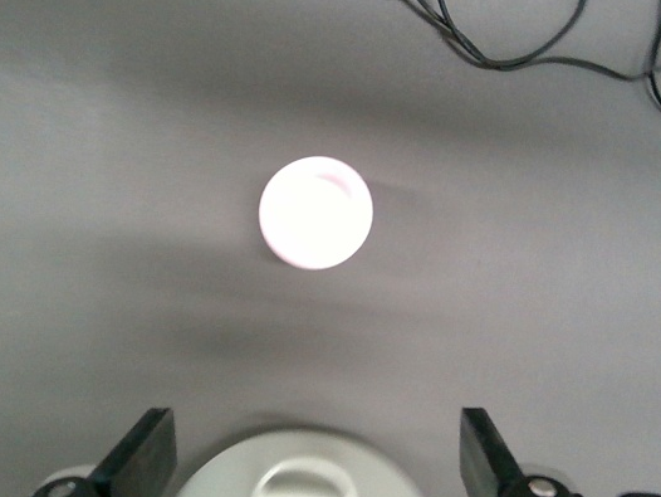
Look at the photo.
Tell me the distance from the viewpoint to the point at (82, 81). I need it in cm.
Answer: 41.2 centimetres
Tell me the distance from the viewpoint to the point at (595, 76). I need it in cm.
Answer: 40.0 centimetres
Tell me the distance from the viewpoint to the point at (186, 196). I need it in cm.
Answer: 42.3 centimetres
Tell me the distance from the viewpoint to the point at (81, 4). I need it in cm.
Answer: 40.3 centimetres
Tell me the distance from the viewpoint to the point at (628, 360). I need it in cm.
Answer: 43.3 centimetres
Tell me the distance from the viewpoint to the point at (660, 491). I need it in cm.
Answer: 45.1 centimetres
